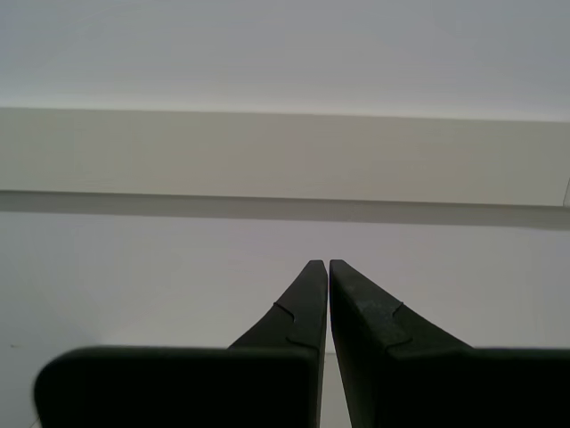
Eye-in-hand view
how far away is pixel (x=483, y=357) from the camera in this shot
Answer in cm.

~3.4 centimeters

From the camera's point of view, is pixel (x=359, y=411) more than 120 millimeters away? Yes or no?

no

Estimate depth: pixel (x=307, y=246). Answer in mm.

~545 millimeters

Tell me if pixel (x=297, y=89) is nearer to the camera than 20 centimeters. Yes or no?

no

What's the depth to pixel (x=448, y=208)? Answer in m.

~0.530 meters

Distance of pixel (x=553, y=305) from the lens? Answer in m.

~0.576 meters

